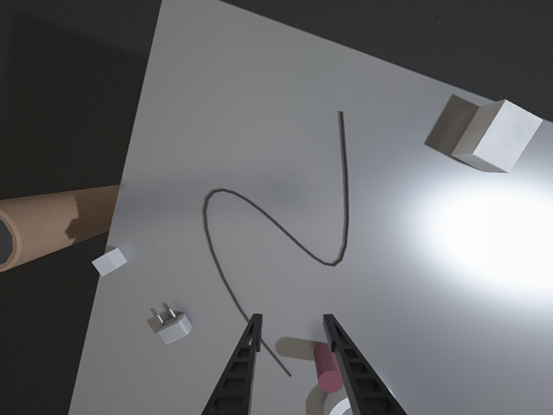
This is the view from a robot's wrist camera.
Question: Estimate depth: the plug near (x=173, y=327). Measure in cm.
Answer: 32.4

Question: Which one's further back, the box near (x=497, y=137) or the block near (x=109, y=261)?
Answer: block

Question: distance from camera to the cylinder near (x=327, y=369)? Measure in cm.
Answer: 30.1

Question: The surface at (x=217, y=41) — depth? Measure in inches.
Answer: 11.1

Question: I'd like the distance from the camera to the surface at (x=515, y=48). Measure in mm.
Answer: 906

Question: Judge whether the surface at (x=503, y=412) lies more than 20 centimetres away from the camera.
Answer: Yep.

